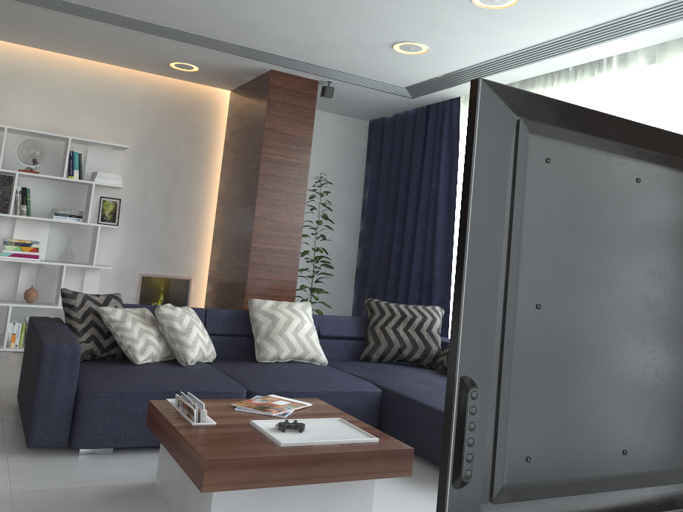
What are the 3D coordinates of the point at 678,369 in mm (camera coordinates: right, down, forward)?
(560, 187, 1117)

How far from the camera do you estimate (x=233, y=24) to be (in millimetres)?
4424

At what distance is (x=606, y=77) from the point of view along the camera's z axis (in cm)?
444

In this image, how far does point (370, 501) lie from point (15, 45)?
5.00 m

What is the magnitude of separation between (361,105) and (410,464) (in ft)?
14.8

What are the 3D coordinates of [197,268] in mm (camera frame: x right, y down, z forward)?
(-1402, 122, 6413)

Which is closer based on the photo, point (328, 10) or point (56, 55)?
point (328, 10)

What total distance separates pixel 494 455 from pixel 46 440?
2.67m

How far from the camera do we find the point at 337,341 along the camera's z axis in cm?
472

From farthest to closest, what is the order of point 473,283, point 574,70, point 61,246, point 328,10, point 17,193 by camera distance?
1. point 61,246
2. point 17,193
3. point 574,70
4. point 328,10
5. point 473,283

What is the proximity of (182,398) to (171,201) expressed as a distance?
12.5 feet

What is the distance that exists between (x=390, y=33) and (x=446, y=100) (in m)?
1.77

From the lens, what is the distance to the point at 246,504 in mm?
2319

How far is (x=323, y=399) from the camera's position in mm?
3676

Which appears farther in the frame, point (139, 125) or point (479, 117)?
point (139, 125)

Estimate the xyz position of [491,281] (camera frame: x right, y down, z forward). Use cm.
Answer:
(21, 4, 93)

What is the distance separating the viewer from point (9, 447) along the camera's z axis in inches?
123

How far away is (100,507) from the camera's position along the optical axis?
2567 mm

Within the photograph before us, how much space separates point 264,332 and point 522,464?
3.38 meters

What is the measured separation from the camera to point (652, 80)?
14.1ft

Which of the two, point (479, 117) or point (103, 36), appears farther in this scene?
point (103, 36)

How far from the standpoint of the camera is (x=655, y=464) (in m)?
1.09

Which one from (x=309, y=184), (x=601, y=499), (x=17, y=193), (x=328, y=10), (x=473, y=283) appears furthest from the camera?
(x=309, y=184)
